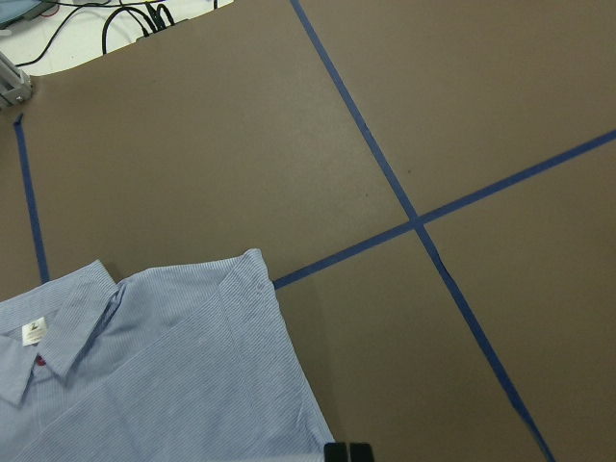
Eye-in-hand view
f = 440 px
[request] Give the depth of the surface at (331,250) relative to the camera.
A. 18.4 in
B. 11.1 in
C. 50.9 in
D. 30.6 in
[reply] A
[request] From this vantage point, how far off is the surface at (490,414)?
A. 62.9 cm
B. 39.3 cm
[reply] B
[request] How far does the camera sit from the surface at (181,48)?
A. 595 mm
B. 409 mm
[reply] A
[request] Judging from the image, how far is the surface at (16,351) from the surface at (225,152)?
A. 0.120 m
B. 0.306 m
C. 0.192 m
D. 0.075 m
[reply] B
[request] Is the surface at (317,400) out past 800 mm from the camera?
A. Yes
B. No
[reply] B
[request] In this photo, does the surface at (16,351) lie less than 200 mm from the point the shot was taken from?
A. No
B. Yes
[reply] A
